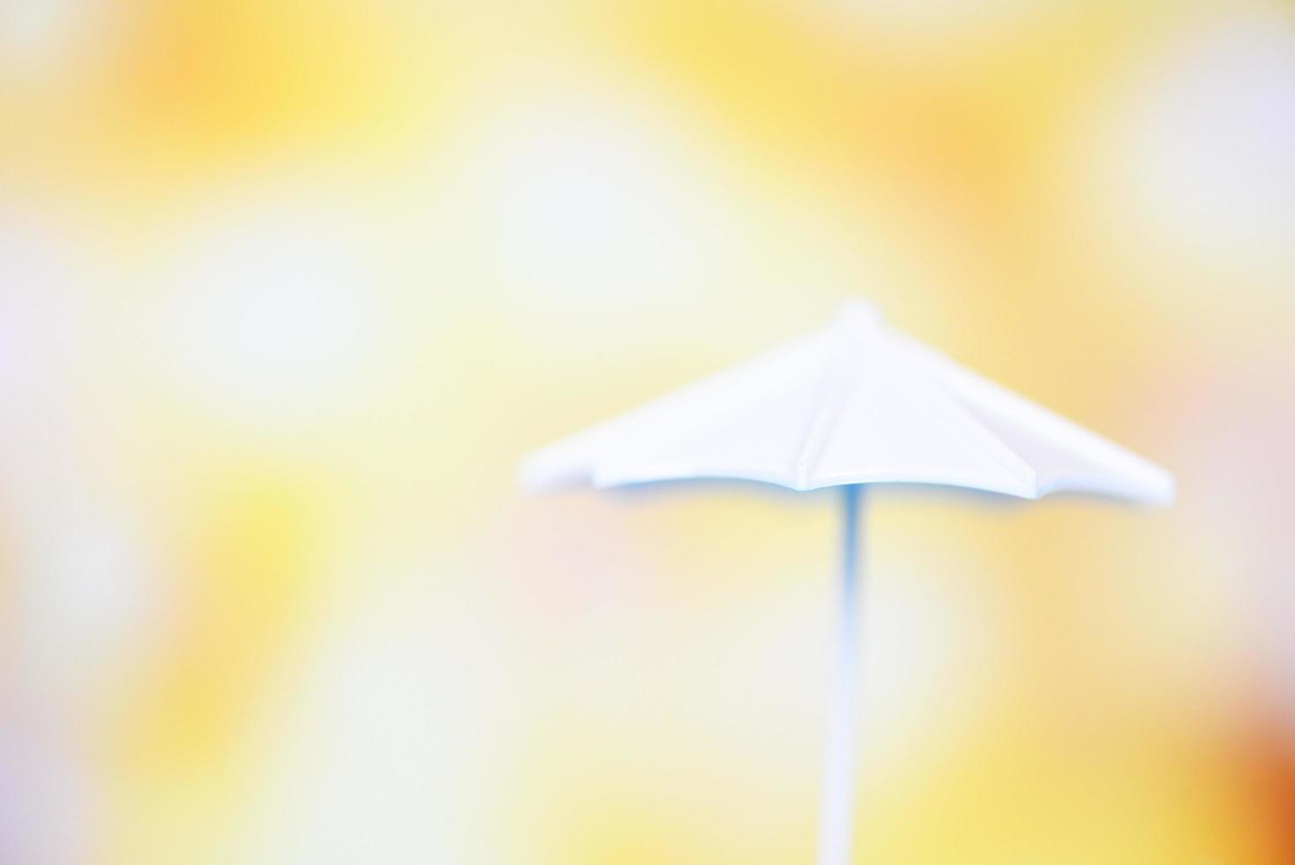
> In this picture, how far from the camera is pixel (1231,665)?
A. 5.5 inches
B. 9.4 inches
A. 5.5 inches
> Can you tell how far the umbrella canopy at (849,424) is from the camera?
A. 3.9 inches
B. 1.9 inches
C. 1.0 inches
A. 3.9 inches
> Is pixel (456,652) more than 3 inches from where the picture was taken?
A. No
B. Yes
B. Yes
